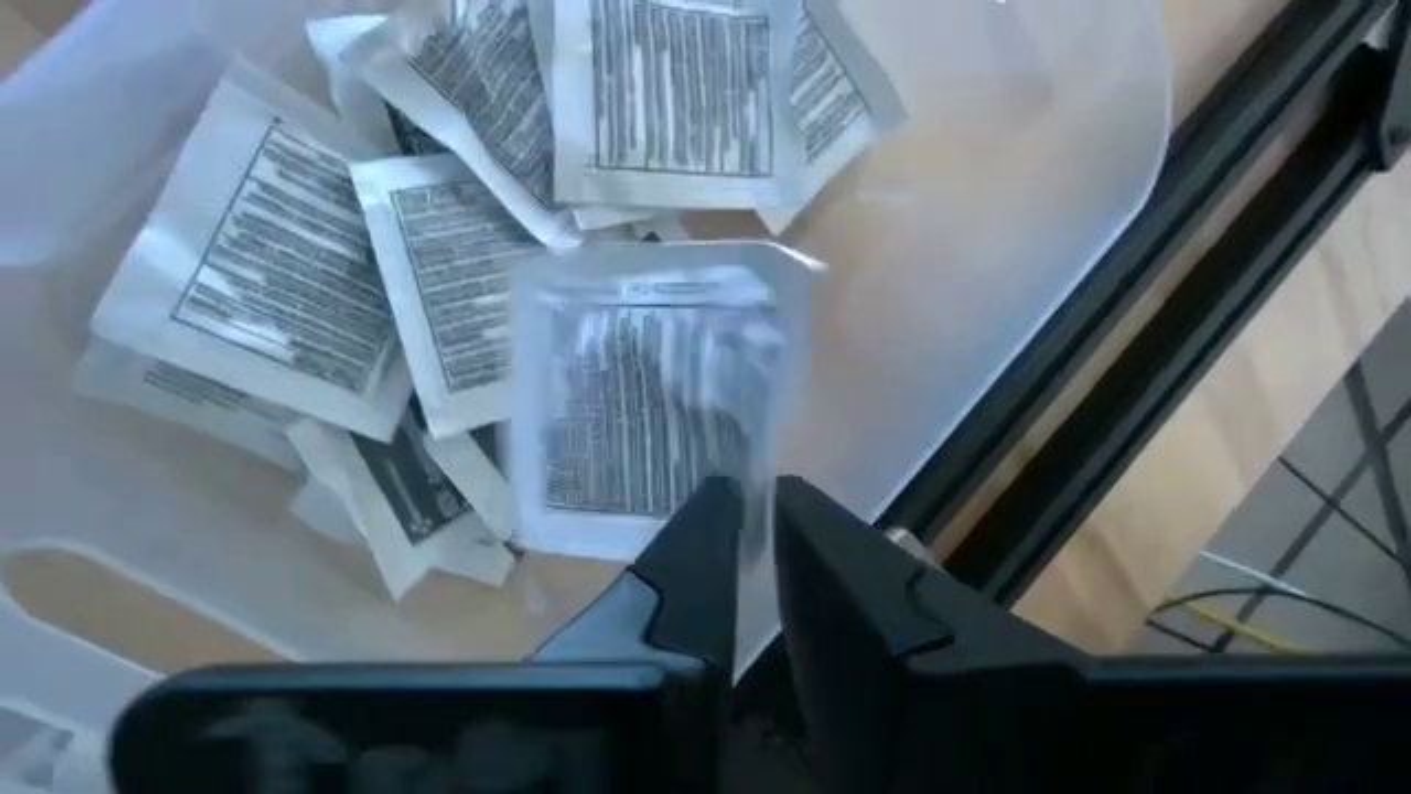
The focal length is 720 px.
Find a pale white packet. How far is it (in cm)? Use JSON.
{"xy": [673, 67], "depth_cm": 15.2}
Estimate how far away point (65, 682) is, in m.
0.158
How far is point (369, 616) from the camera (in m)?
0.184
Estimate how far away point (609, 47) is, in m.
0.147
